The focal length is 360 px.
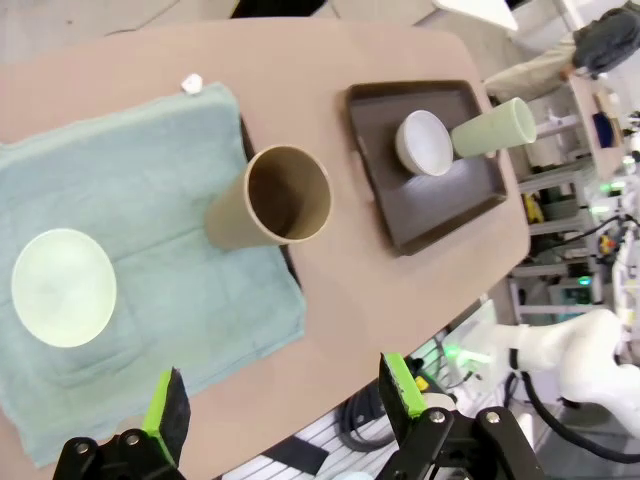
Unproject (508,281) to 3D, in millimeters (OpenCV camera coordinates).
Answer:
(1382, 241, 2303)

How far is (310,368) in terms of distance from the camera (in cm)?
48.5

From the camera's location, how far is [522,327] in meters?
0.752

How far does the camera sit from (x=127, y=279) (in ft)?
1.218

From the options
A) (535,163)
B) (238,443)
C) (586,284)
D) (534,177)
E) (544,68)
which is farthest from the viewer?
(535,163)

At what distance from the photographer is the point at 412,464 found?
7.7 centimetres

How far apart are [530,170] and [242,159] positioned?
2955mm

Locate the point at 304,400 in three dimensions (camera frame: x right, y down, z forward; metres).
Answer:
(-0.011, 0.213, 0.475)

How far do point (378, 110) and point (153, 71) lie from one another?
36.9cm

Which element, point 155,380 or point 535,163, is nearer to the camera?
point 155,380

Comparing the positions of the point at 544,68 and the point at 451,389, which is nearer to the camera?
the point at 451,389

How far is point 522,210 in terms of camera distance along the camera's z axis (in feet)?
2.714

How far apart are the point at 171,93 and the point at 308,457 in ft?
2.128

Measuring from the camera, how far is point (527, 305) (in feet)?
7.439

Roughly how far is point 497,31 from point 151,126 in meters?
3.774

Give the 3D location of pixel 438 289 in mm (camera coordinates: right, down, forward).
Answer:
(228, 76, 628)

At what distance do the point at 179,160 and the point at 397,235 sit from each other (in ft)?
1.159

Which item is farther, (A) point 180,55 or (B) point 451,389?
(B) point 451,389

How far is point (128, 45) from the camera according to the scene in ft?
1.277

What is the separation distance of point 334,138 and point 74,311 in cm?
42.9

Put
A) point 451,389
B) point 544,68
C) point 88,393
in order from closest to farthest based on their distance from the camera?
point 88,393 < point 451,389 < point 544,68

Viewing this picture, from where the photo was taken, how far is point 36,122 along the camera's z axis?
12.89 inches

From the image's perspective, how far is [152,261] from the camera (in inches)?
15.29
